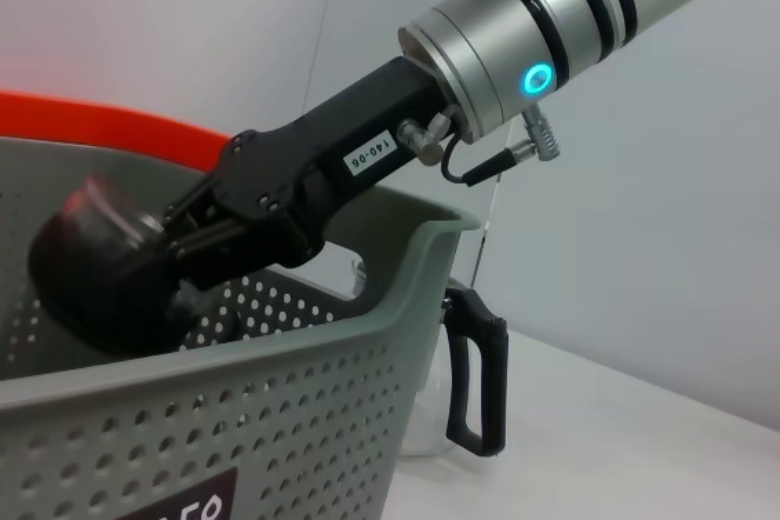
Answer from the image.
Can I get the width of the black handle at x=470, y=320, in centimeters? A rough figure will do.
4
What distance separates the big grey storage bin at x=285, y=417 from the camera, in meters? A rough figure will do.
0.29
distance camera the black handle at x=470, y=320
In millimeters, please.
555
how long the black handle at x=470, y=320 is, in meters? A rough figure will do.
0.11
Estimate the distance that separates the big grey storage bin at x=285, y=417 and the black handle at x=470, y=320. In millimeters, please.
280
